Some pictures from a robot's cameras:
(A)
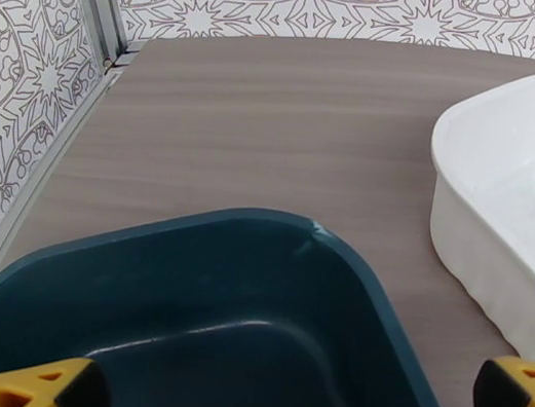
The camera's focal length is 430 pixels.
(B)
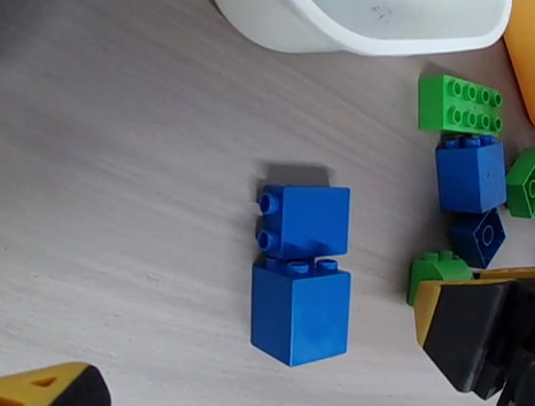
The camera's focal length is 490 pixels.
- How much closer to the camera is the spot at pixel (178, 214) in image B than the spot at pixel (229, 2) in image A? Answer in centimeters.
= 22.2
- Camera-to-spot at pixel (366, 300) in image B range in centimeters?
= 26.1
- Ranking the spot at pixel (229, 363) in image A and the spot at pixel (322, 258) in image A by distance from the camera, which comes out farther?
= spot at pixel (229, 363) in image A
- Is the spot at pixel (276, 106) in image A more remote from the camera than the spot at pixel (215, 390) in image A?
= yes
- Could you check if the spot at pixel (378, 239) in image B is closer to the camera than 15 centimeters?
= no
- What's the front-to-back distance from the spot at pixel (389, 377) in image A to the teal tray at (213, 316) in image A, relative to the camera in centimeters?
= 6.9
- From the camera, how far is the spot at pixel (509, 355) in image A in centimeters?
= 17.8
